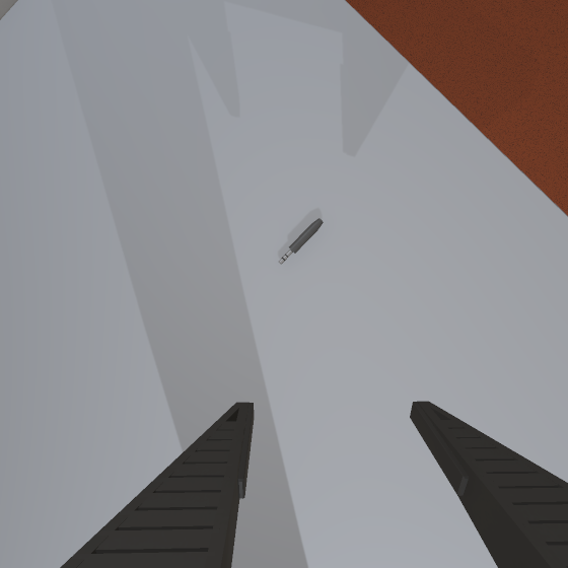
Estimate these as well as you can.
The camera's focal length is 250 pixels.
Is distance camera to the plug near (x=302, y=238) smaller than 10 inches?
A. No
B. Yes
B. Yes
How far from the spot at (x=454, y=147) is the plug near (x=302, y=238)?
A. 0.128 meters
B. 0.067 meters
A. 0.128 meters
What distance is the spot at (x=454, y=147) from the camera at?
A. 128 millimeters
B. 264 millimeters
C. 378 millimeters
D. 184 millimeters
D. 184 millimeters
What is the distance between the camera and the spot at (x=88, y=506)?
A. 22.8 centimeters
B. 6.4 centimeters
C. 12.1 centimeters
A. 22.8 centimeters
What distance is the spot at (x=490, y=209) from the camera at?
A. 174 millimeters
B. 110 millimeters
A. 174 millimeters
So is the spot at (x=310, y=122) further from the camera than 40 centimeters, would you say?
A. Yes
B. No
B. No
